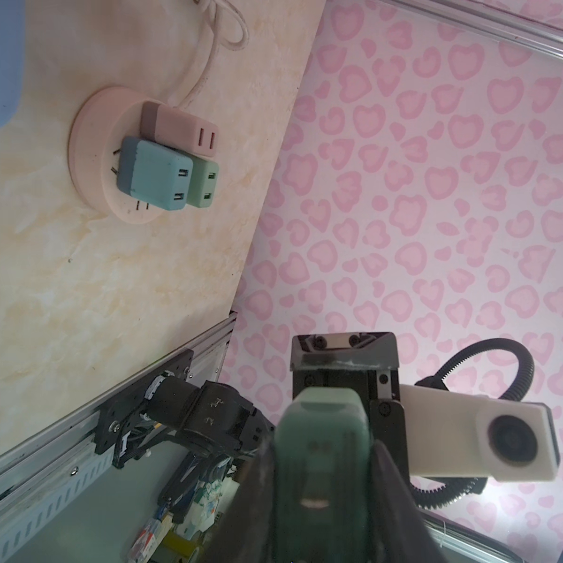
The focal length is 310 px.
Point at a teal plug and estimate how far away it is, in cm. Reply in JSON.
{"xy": [154, 169], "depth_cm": 23.8}
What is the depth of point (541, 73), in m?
0.645
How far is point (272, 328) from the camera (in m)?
0.792
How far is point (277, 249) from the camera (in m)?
0.763
